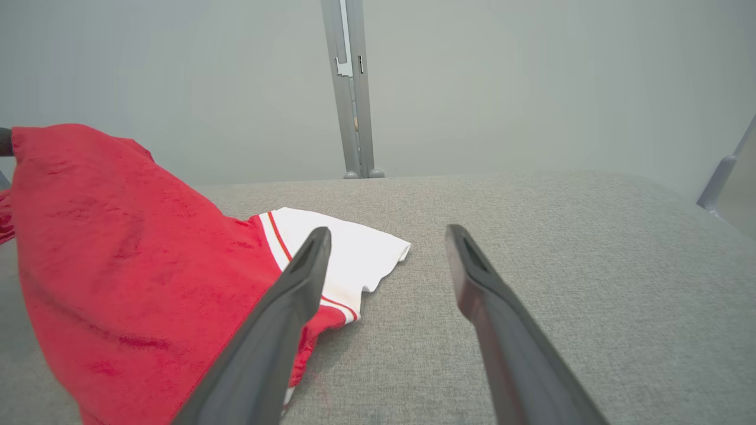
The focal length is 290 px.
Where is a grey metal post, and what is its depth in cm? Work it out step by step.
Location: (351, 88)
Edge pixels: (334, 91), (368, 86)
Size in pixels = √((368 − 334)² + (91 − 86)²) = 34 px
Physical size ≈ 7.6 cm
Distance from the camera = focal length × physical size ÷ size in pixels = 290 × 7.6 ÷ 34 = 64.8 cm
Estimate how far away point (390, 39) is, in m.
0.594
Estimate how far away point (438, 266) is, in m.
0.257
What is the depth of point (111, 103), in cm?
66.2
